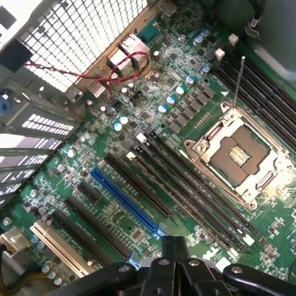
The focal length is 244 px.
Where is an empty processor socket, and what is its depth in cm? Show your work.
Location: (241, 153)
Edges: (208, 128), (269, 183)
Size in the image = √((269 - 208)² + (183 - 128)²) = 82 px
Actual size ≈ 8.6 cm
Distance from the camera = focal length × actual size / size in the image = 244 × 8.6 / 82 = 25.6 cm
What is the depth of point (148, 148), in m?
0.256
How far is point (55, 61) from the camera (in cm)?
17.7
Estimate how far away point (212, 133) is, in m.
0.256
